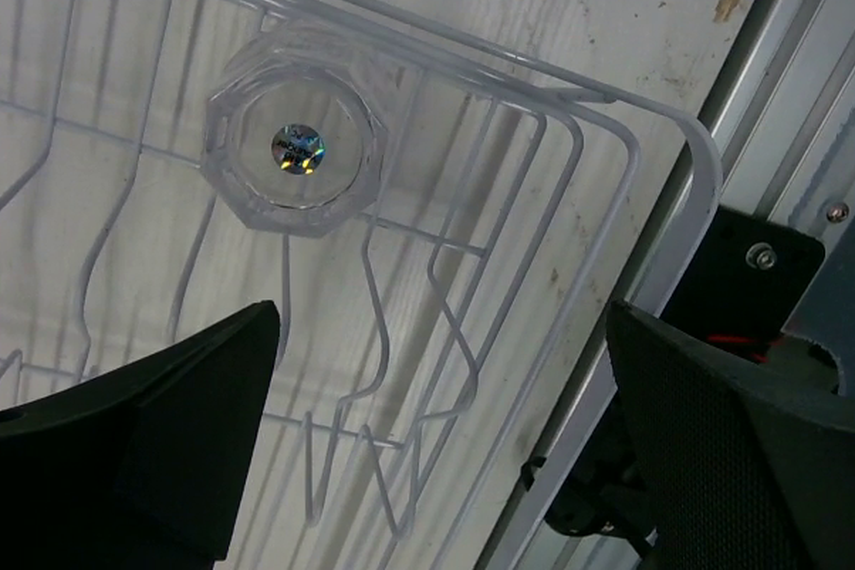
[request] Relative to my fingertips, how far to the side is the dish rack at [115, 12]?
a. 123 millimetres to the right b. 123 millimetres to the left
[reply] b
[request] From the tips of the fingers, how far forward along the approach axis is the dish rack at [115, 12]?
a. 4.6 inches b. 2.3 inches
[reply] a
